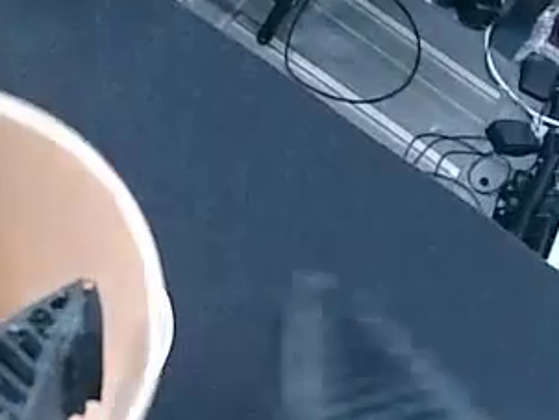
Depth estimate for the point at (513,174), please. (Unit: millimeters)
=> 1493 millimeters
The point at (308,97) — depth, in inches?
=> 17.4 inches
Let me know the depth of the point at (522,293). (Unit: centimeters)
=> 43.3 centimeters
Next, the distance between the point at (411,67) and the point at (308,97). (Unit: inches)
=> 48.5 inches
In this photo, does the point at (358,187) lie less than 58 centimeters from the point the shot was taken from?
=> yes
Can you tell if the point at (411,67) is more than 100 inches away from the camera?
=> no
